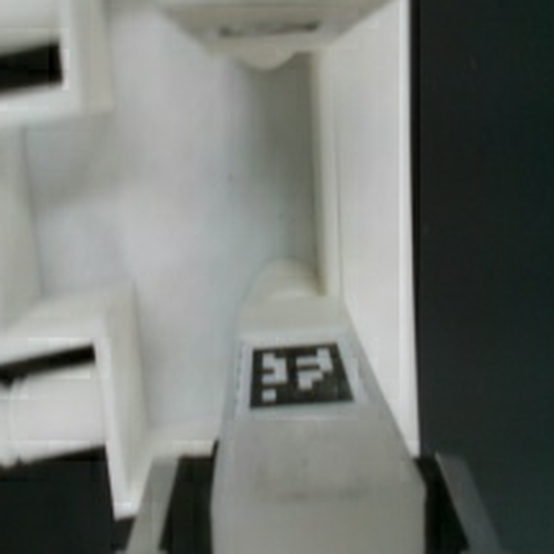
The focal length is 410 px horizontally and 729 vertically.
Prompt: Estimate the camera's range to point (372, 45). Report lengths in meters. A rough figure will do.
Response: About 0.11 m from the camera.

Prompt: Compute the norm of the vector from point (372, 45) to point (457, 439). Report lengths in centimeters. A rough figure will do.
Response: 9 cm or so.

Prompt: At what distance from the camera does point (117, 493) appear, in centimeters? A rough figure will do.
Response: 12 cm from the camera.

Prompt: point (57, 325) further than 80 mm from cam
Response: Yep.

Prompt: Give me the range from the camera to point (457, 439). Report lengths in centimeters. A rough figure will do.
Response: The depth is 15 cm.

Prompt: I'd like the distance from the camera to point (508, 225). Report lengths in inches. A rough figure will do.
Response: 6 in or so.

